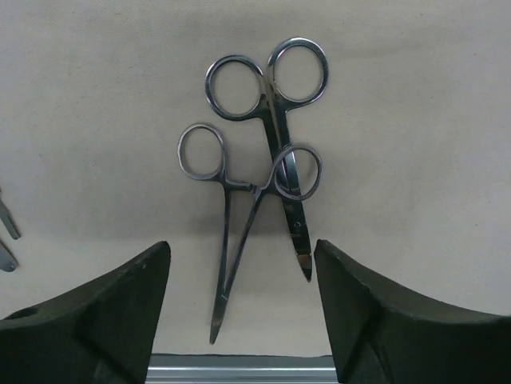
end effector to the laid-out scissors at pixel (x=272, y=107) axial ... 0.043 meters
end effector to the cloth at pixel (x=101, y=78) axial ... 0.049 meters
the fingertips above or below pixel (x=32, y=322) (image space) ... above
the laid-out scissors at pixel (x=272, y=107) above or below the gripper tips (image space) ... above
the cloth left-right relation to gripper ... left
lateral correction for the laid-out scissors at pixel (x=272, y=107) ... right
